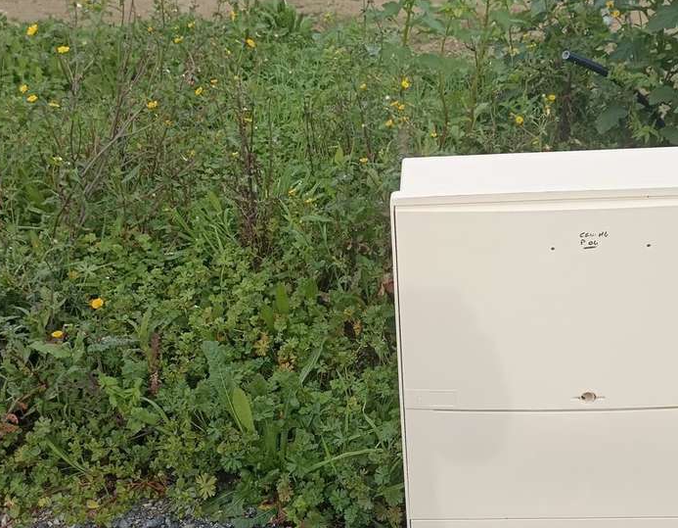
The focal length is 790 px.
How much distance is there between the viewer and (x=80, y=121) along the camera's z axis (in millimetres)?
3649

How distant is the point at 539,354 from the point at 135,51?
12.8 feet

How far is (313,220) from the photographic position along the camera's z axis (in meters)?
3.19

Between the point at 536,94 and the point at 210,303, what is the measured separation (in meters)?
2.04

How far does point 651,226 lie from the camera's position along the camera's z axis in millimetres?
1673

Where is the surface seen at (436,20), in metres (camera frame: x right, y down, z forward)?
(0.48, -1.19, 3.83)

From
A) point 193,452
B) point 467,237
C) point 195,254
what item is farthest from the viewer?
point 195,254

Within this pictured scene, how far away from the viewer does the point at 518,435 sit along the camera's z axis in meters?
1.95

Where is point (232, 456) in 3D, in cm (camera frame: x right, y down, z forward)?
(-34, 62, 255)

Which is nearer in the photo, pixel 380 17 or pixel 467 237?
pixel 467 237

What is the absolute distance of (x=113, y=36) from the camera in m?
5.28

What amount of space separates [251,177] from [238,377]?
1.02m

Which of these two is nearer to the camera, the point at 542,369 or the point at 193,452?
the point at 542,369

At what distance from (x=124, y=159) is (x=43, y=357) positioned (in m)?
1.07

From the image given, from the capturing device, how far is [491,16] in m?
3.77

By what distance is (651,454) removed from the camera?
6.42 ft

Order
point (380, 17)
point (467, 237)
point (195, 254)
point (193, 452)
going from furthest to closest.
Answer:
point (380, 17) → point (195, 254) → point (193, 452) → point (467, 237)

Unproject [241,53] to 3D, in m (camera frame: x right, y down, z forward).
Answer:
(-0.62, -1.33, 4.98)

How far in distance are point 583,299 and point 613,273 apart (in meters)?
0.09

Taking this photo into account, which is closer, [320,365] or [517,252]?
[517,252]

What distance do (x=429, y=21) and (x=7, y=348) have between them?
237 cm

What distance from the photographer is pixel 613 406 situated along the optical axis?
1.89 m

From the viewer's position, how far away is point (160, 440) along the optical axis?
2.65 meters
